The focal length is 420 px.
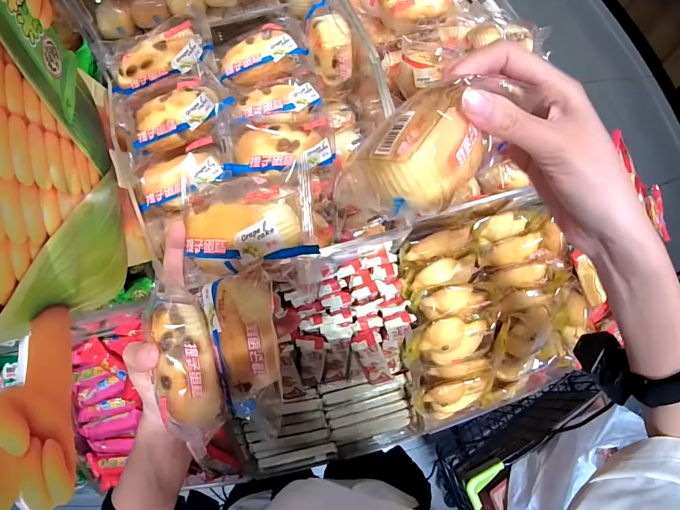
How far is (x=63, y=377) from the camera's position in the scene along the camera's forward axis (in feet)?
0.534

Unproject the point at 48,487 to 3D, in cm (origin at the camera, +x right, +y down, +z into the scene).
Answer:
(-11.5, 9.8, 12.2)

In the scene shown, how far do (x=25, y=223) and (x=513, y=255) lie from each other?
0.457m

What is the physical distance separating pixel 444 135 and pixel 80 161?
0.230 meters

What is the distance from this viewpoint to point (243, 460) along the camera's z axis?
0.487 meters

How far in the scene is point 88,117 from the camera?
26.9 centimetres

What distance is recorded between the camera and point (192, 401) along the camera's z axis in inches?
8.50

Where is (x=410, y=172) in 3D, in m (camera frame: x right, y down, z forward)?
(0.030, -0.034, 0.172)

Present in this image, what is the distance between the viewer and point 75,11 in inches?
10.47

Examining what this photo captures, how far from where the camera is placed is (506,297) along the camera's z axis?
43.6 centimetres

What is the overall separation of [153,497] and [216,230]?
0.231m

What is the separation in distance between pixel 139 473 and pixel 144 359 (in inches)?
5.66

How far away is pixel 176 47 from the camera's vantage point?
0.298 meters

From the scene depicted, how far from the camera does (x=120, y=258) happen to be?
10.99 inches

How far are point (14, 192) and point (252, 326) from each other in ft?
0.471

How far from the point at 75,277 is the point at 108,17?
0.846ft

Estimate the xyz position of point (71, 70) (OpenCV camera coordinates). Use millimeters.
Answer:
(-193, -139, 241)

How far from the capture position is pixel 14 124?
15.9 centimetres
